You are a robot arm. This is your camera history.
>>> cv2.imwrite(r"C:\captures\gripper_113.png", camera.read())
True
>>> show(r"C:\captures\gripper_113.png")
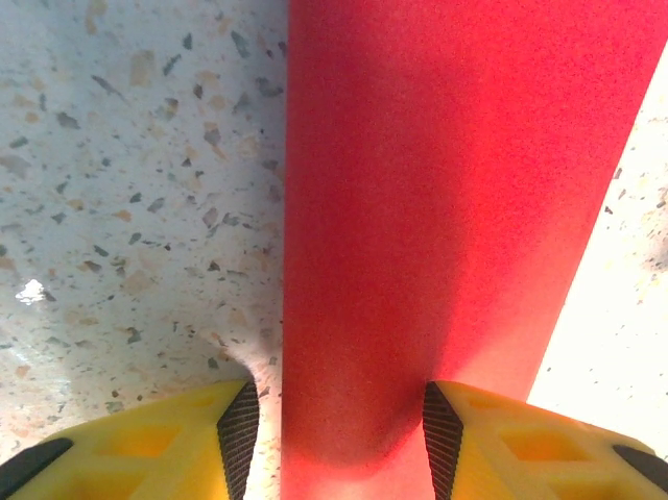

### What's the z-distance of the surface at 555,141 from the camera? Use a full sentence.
From the lens, the surface at 555,141 is about 0.089 meters away.

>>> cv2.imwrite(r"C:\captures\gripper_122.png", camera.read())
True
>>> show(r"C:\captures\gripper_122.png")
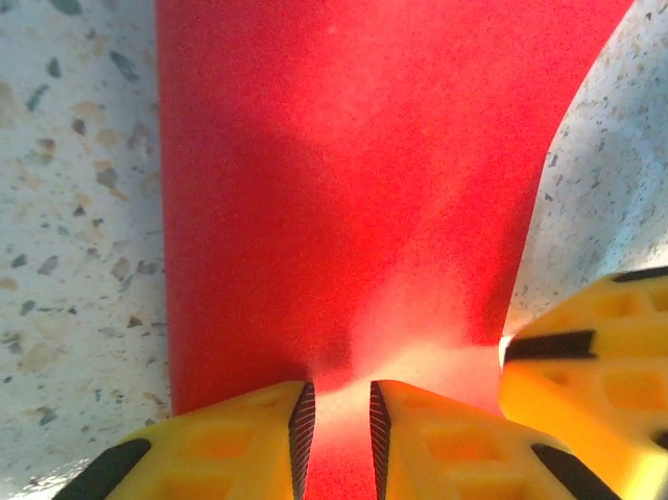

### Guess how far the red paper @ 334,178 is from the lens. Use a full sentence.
Seen from the camera, the red paper @ 334,178 lies at a depth of 0.073 meters.

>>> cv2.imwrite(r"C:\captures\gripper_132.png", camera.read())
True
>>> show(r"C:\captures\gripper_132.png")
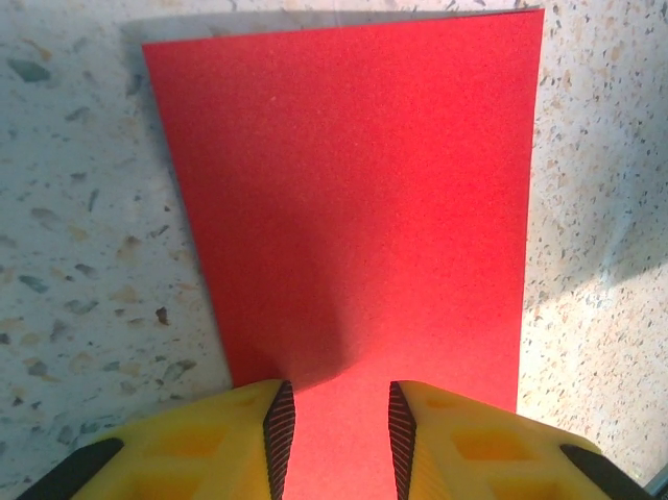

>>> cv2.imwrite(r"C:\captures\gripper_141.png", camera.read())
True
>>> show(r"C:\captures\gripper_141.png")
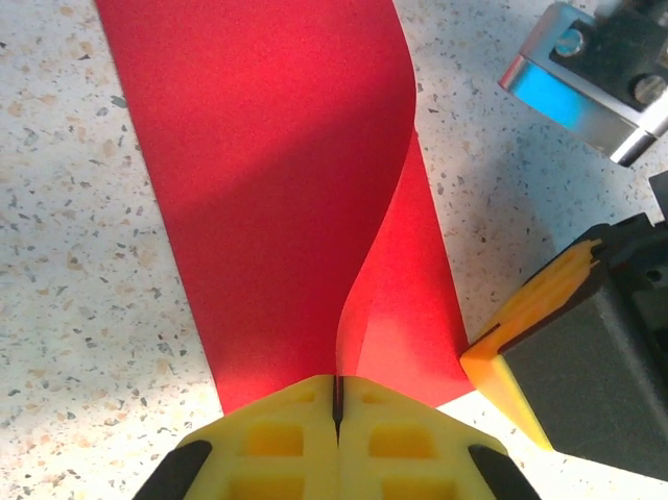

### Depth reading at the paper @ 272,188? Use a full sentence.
The paper @ 272,188 appears at a camera distance of 0.139 meters.

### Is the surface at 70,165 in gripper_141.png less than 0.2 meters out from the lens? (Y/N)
Y

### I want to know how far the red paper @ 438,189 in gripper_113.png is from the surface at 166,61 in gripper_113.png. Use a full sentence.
The segment joining the red paper @ 438,189 in gripper_113.png and the surface at 166,61 in gripper_113.png has a length of 0.052 meters.

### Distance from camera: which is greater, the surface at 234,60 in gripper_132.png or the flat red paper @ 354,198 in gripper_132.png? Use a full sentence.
Of the surface at 234,60 in gripper_132.png and the flat red paper @ 354,198 in gripper_132.png, the one sitting further away is the flat red paper @ 354,198 in gripper_132.png.

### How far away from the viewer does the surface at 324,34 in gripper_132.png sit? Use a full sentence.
In camera coordinates, the surface at 324,34 in gripper_132.png has a depth of 0.074 meters.

